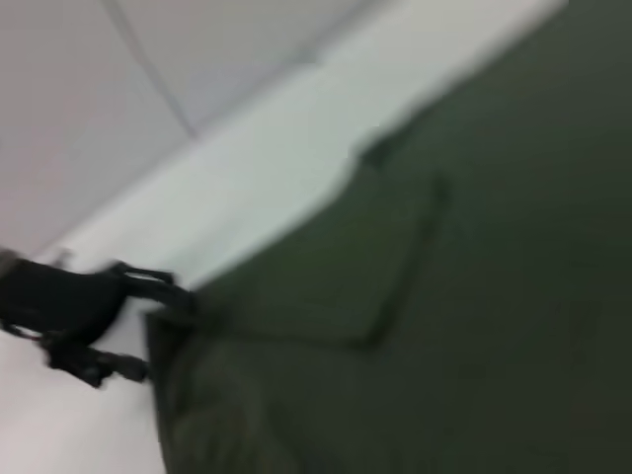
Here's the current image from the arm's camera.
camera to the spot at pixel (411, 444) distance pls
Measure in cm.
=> 36.0 cm
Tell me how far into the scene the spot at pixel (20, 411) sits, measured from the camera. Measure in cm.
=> 56.8 cm
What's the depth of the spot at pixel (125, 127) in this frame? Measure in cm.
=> 81.0 cm
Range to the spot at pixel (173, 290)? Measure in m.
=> 0.472 m
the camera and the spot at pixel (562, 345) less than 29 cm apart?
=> nope
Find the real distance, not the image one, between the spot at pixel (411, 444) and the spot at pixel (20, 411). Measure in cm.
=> 39.8 cm
